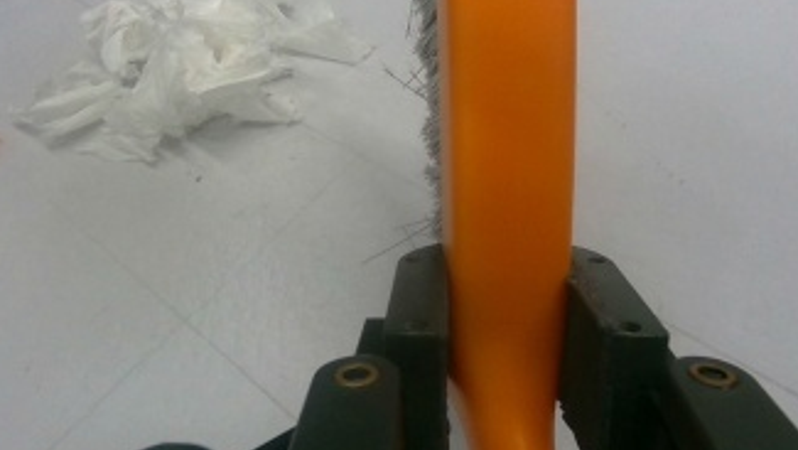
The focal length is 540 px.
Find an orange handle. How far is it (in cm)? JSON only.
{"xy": [507, 6], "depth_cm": 8.5}
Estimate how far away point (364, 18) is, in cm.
27.0
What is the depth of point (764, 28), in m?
0.239
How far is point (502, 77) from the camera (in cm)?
8.6
